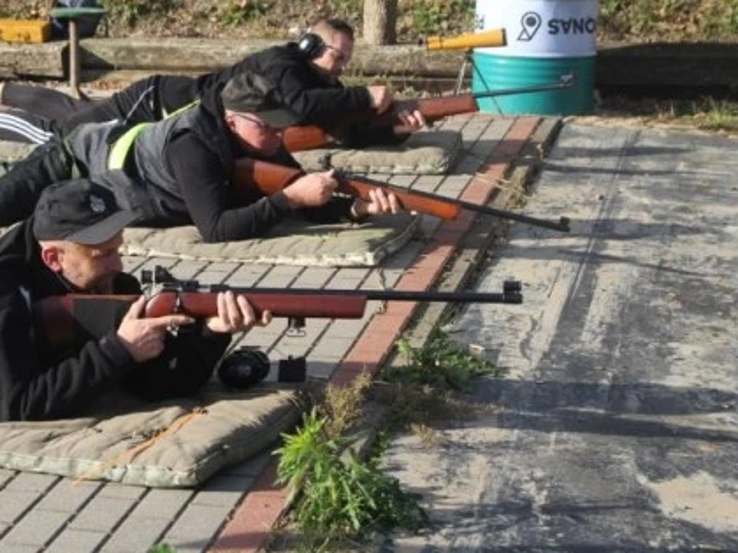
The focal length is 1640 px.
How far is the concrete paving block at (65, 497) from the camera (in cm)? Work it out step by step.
Edges: (39, 504), (97, 482)
Actual span ≈ 19.8 cm
Span in pixels = √((97 − 39)² + (504 − 482)²) = 62 px
Distance = focal length × actual span ÷ span in pixels = 1640 × 19.8 ÷ 62 = 523.7 cm
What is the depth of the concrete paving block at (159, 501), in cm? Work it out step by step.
Edges: (135, 490), (190, 491)
Actual span ≈ 17.2 cm
Span in pixels = √((190 − 135)² + (491 − 490)²) = 55 px
Distance = focal length × actual span ÷ span in pixels = 1640 × 17.2 ÷ 55 = 512.9 cm
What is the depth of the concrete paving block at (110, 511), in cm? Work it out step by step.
Edges: (73, 489), (140, 489)
Actual span ≈ 20.8 cm
Span in pixels = 140 − 73 = 67 px
Distance = focal length × actual span ÷ span in pixels = 1640 × 20.8 ÷ 67 = 509.1 cm
